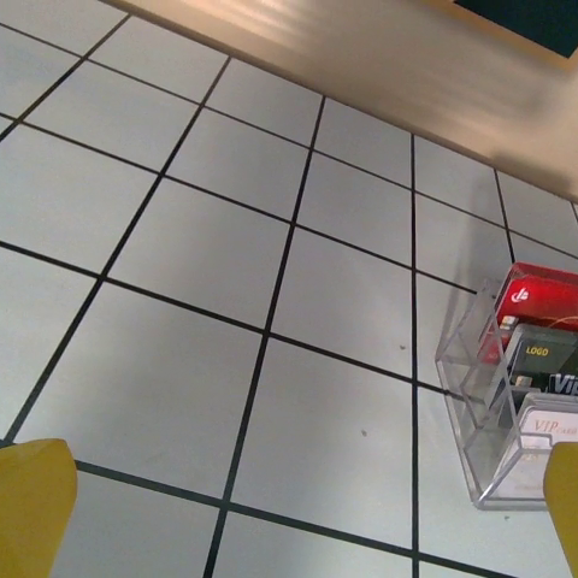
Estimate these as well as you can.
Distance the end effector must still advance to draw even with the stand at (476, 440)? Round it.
14 cm
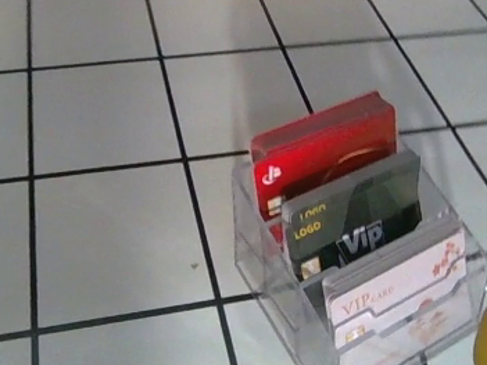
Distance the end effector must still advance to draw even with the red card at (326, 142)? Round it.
18 cm
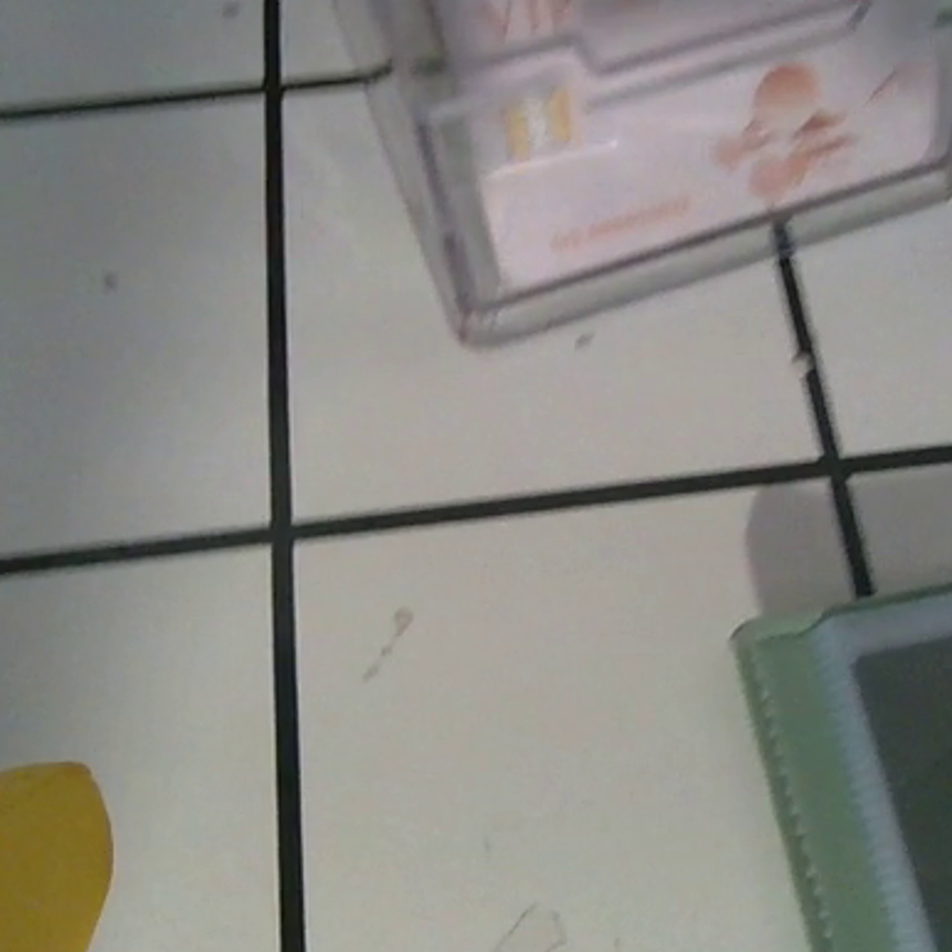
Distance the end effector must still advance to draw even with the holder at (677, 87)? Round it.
11 cm
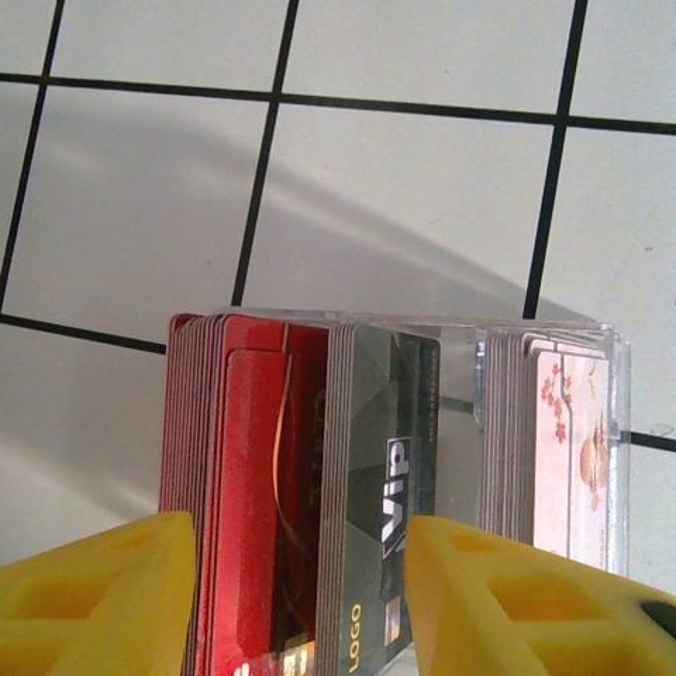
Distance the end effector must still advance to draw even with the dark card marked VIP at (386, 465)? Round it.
4 cm
